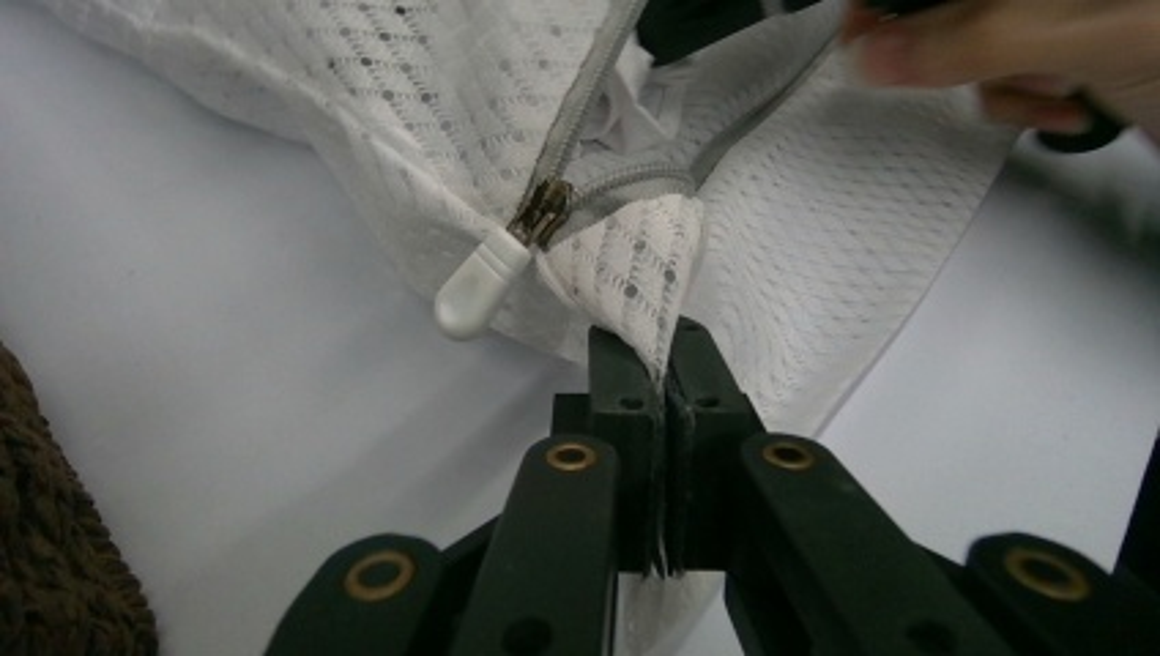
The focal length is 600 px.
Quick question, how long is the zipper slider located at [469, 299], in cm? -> around 3.2 cm
